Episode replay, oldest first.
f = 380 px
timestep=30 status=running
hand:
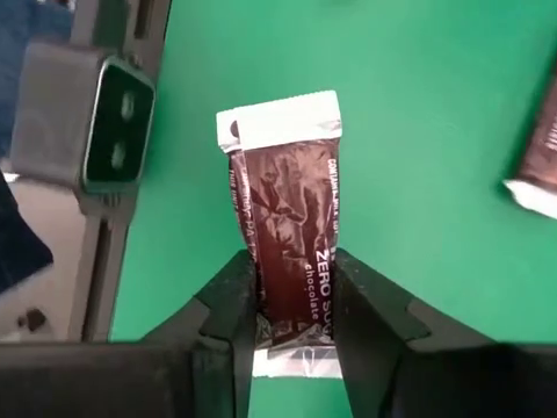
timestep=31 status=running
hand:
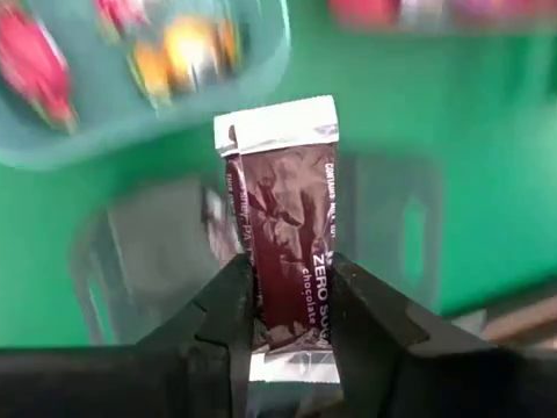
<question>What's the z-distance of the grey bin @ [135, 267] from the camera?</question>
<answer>roughly 25.3 centimetres</answer>
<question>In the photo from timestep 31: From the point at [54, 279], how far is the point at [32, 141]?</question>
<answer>roughly 10.5 centimetres</answer>
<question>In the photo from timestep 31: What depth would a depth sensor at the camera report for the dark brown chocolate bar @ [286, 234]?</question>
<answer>roughly 9.2 centimetres</answer>
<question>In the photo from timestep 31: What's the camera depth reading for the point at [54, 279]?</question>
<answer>roughly 24.0 centimetres</answer>
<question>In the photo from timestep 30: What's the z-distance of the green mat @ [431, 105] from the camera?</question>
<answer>roughly 16.3 centimetres</answer>
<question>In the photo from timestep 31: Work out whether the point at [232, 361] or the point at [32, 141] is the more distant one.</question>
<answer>the point at [32, 141]</answer>
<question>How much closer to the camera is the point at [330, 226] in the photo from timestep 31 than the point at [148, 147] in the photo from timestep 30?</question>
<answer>6.8 centimetres</answer>
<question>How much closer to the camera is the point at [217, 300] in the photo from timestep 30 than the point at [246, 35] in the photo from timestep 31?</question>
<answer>14.2 centimetres</answer>
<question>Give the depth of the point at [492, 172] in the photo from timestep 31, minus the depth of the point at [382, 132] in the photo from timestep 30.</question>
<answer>15.6 centimetres</answer>
